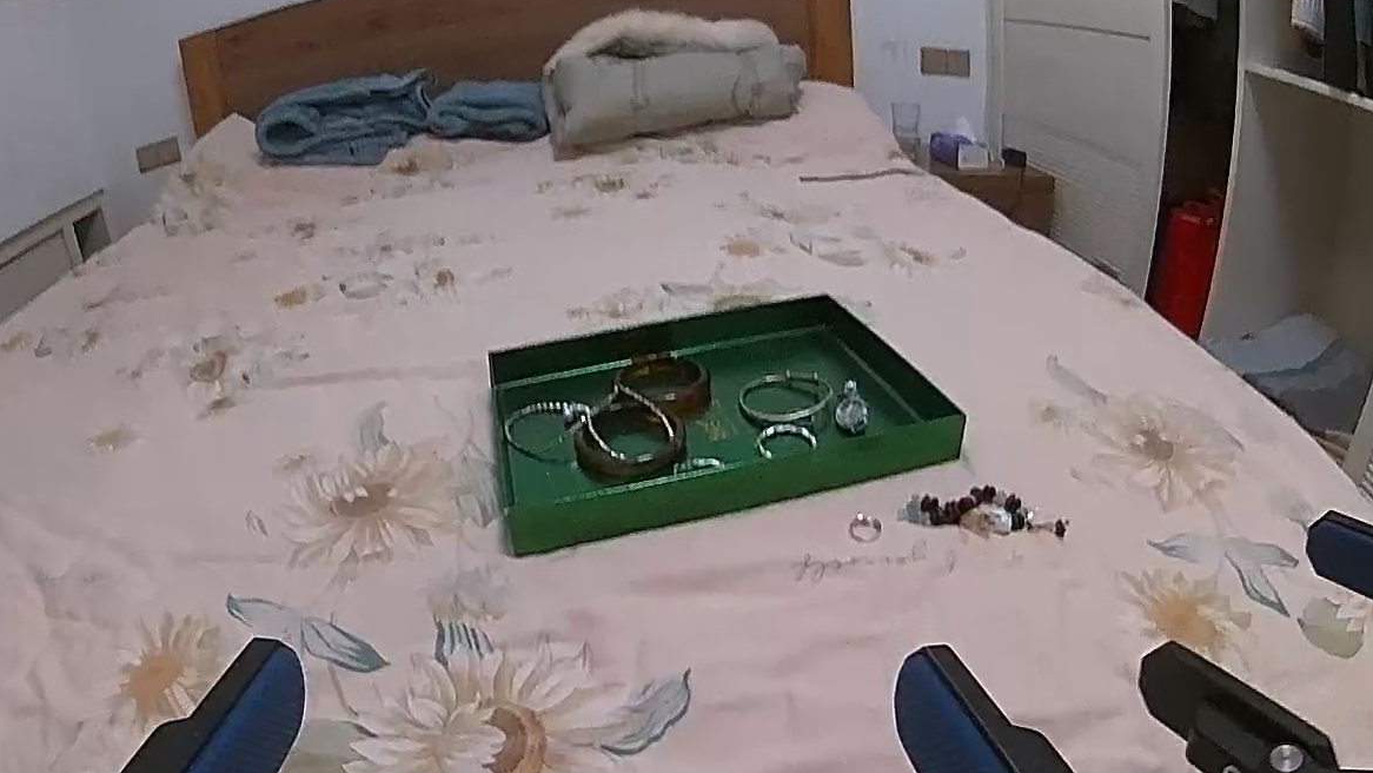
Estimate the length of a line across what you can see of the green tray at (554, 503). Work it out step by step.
Physical span ≈ 31.2 cm
Opposite edges: (496, 456), (923, 376)
Span in the image = √((923 − 496)² + (456 − 376)²) = 434 px
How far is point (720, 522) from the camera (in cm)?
41.6
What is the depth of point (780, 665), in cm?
32.3
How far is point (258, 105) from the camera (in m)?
1.712
